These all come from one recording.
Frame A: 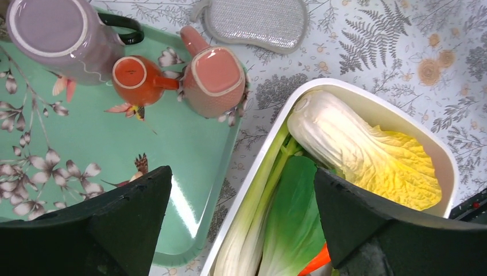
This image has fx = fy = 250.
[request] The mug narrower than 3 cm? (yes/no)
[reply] no
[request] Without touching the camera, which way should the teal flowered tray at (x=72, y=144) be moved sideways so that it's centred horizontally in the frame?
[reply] right
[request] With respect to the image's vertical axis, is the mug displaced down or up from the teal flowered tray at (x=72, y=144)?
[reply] up
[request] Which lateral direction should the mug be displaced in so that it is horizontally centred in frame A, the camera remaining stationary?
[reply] right
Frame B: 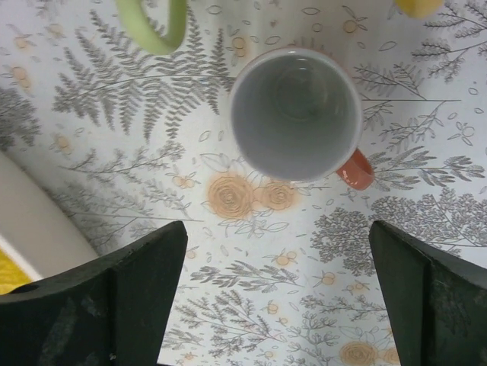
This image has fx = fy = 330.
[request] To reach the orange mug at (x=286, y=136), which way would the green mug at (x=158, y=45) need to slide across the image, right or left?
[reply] right
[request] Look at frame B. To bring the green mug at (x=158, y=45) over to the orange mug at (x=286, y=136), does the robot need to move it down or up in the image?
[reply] down
